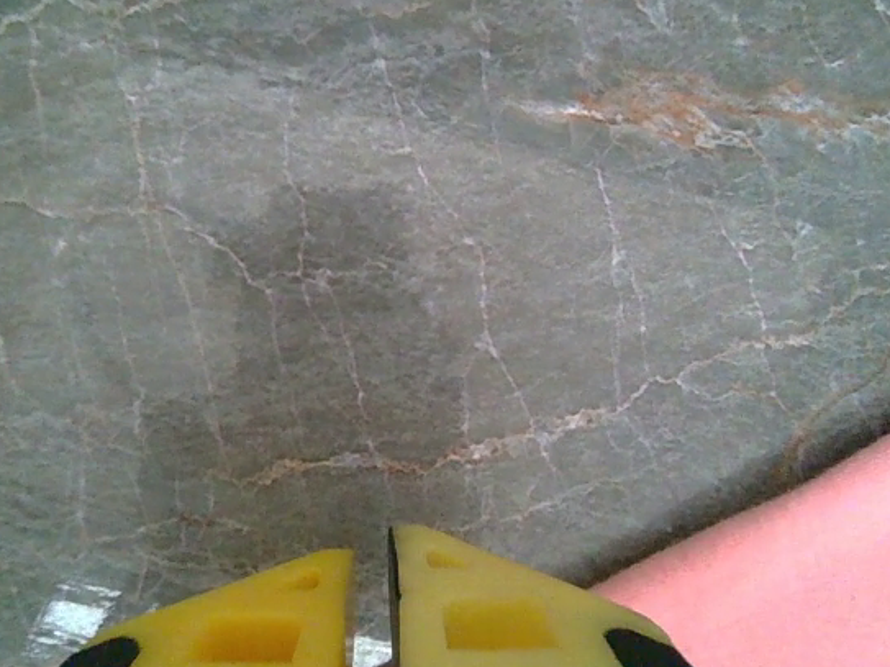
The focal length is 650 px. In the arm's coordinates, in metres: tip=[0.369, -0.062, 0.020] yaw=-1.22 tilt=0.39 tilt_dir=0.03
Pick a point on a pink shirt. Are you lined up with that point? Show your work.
Pink shirt: pixel (782, 584)
Spot straight below the gripper: (365, 537)
Error right in the picture ~ 0.068 m
Error up in the picture ~ -0.011 m
Picture right, in the arm's axes = (cos(yaw), sin(yaw)) = (cos(-1.22), sin(-1.22)) = (0.344, -0.939)
Picture up, in the arm's axes = (-sin(yaw), cos(yaw)) = (0.939, 0.344)
Move = error right * picture right + error up * picture up = 0.068 * (0.344, -0.939) + (-0.011) * (0.939, 0.344) = (0.013, -0.068) m
Goal = tip + move = (0.369, -0.062) + (0.013, -0.068) = (0.382, -0.130) m
Distance to move = sqrt(0.013**2 + (-0.068)**2) = 0.069 m
Lined up (within 0.02 m)? 0.069 >= 0.02, so no
